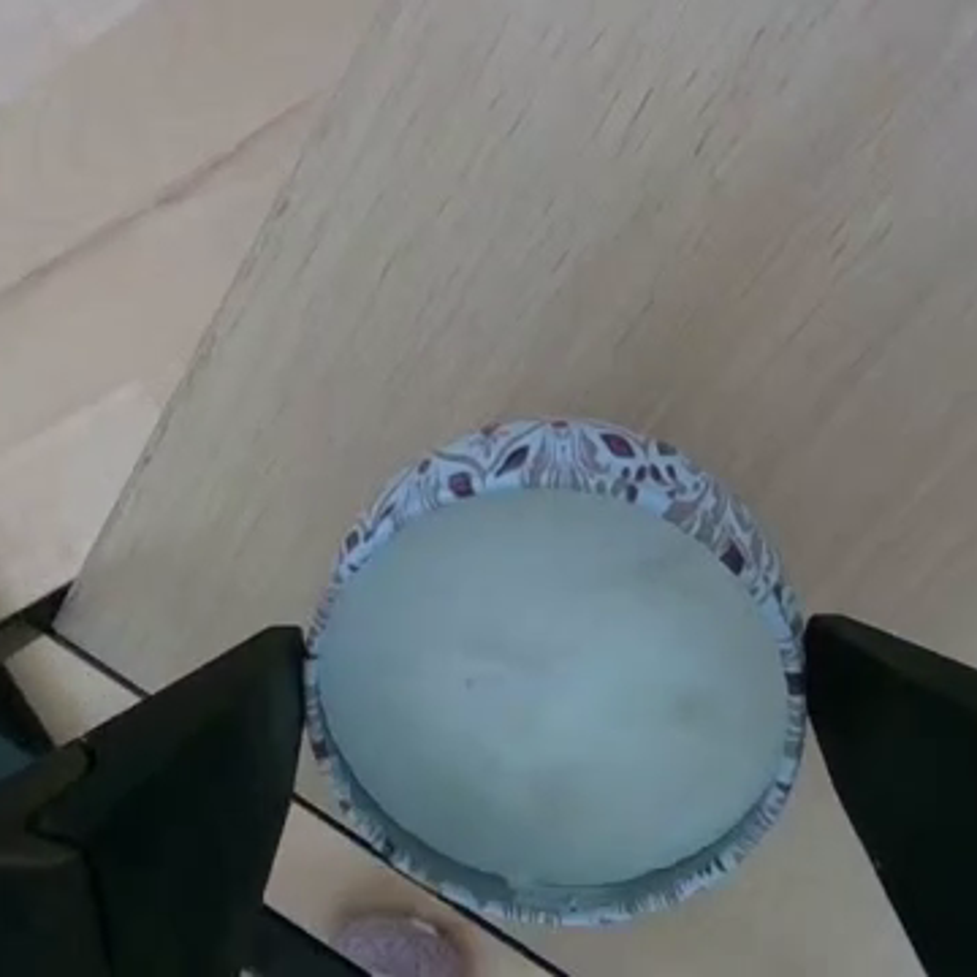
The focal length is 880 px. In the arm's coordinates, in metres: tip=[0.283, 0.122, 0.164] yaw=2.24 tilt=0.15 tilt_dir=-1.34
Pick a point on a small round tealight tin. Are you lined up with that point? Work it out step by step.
Small round tealight tin: at (554, 687)
Going straight down, the gripper lands at: (546, 650)
Error right in the picture ≈ 0.002 m
Error up in the picture ≈ -0.001 m
Picture right, in the arm's axes = (cos(yaw), sin(yaw)) = (cos(2.24), sin(2.24)) = (-0.620, 0.784)
Picture up, in the arm's axes = (-sin(yaw), cos(yaw)) = (-0.784, -0.620)
Move = error right × picture right + error up × picture up = 0.002 × (-0.620, 0.784) + (-0.001) × (-0.784, -0.620) = (0.000, 0.002) m
Goal = tip + move = (0.283, 0.122) + (0.000, 0.002) = (0.283, 0.124) m
Length of the move = √(0.000² + 0.002²) = 0.002 m
Lined up (within 0.02 m)? 0.002 < 0.02, so yes
